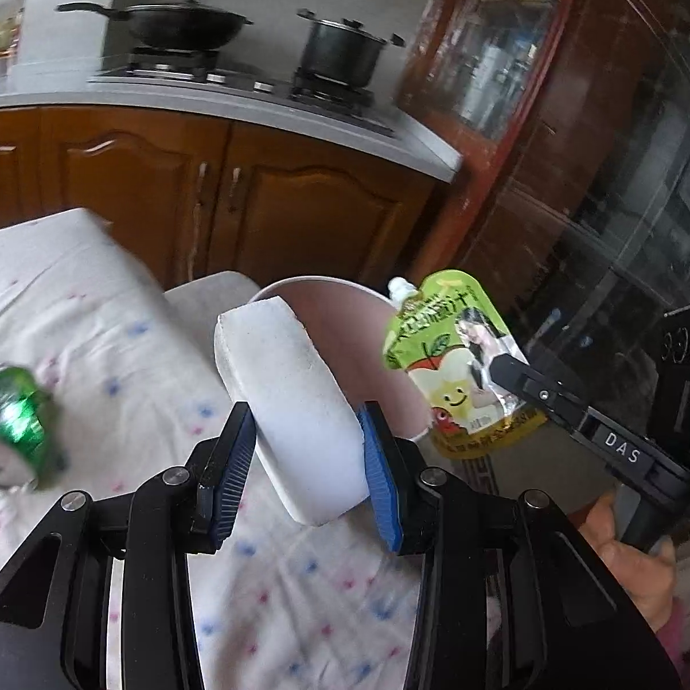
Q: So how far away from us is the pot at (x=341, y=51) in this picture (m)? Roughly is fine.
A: 0.68 meters.
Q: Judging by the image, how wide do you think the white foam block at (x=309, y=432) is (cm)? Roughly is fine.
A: 3 centimeters.
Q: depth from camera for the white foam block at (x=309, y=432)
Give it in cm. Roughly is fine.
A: 10 centimeters.
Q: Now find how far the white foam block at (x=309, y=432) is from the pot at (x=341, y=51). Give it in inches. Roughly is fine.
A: 36 inches.
